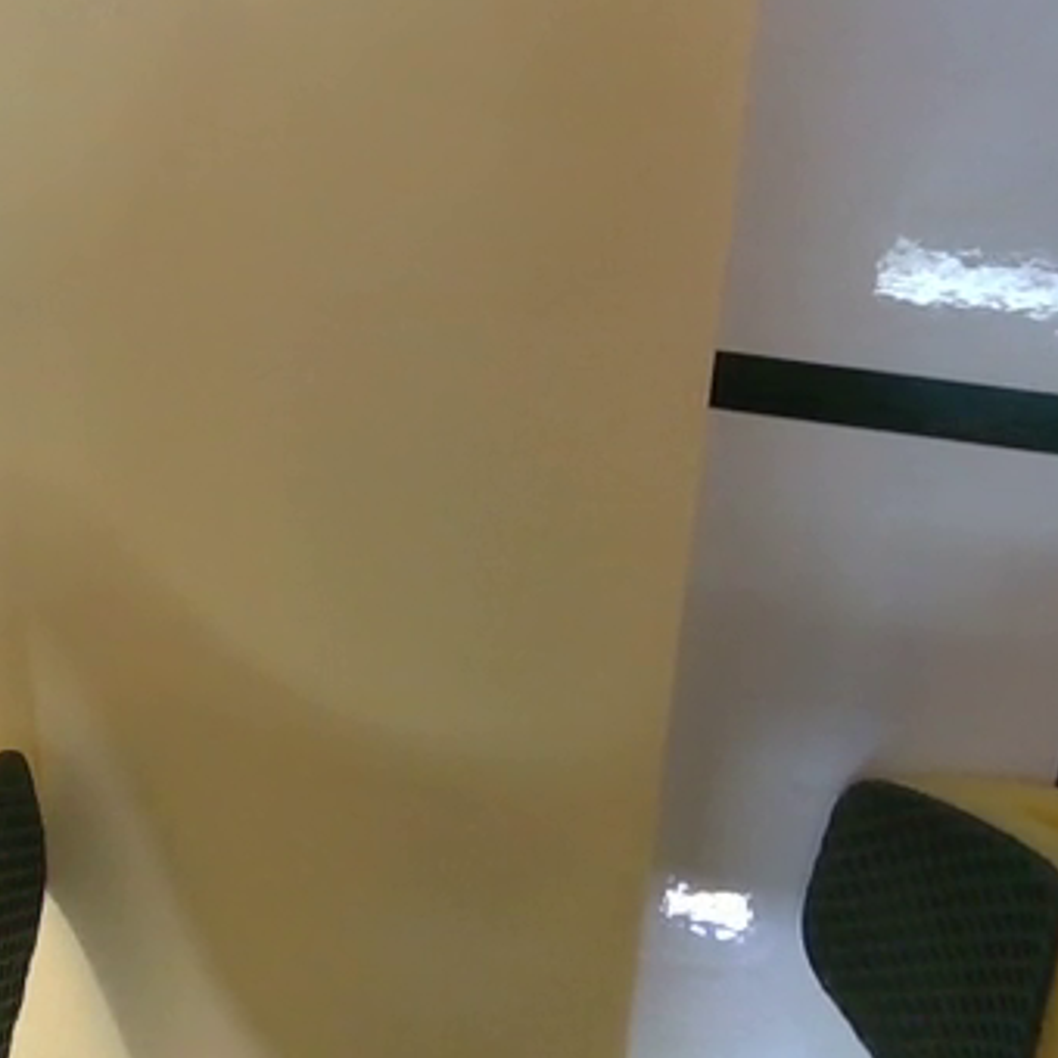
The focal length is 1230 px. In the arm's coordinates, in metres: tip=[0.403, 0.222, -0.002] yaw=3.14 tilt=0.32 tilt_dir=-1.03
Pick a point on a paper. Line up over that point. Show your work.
Paper: pixel (188, 219)
Where the gripper would land: (458, 809)
Offset right in the picture ≈ -0.014 m
Offset up in the picture ≈ 0.045 m
Picture right, in the arm's axes = (cos(yaw), sin(yaw)) = (cos(3.14), sin(3.14)) = (-1.000, 0.002)
Picture up, in the arm's axes = (-sin(yaw), cos(yaw)) = (-0.002, -1.000)
Move = offset right · picture right + offset up · picture up = -0.014 · (-1.000, 0.002) + 0.045 · (-0.002, -1.000) = (0.014, -0.045) m
Goal = tip + move = (0.403, 0.222) + (0.014, -0.045) = (0.417, 0.177) m
Length of the move = √(0.014² + (-0.045)²) = 0.047 m
Lined up before moving (within 0.02 m)? 0.047 ≥ 0.02, so no
